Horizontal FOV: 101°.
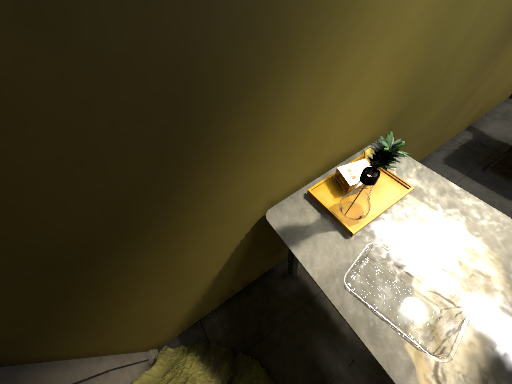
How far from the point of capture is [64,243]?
40.4cm

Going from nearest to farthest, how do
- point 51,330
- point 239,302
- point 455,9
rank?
point 51,330, point 455,9, point 239,302

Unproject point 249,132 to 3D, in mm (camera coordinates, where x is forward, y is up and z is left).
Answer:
(475, 135, 15)

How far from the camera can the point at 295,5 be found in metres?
0.345

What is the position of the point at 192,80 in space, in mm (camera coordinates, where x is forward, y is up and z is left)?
(335, 178, 101)

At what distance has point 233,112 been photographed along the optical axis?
41.7cm

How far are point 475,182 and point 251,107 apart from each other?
77.06 inches

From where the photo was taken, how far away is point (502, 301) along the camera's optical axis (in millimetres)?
524

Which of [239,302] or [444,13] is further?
[239,302]

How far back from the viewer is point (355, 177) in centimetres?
70.2

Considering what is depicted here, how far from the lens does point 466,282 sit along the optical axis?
0.556 m

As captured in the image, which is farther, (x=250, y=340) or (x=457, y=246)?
(x=250, y=340)

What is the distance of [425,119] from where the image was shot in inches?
42.77

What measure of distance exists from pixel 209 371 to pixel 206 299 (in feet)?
0.984

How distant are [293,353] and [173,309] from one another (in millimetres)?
679

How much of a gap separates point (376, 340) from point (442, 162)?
1.762 meters

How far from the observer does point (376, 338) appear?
0.513 meters

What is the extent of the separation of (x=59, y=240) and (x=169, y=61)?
38.2 cm

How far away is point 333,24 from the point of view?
1.341 ft

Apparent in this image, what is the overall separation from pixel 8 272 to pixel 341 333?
1329 mm

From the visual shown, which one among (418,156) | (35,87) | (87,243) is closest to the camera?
(35,87)

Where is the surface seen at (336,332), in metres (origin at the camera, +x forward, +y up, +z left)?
(1.134, -0.760, -0.435)

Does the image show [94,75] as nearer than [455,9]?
Yes
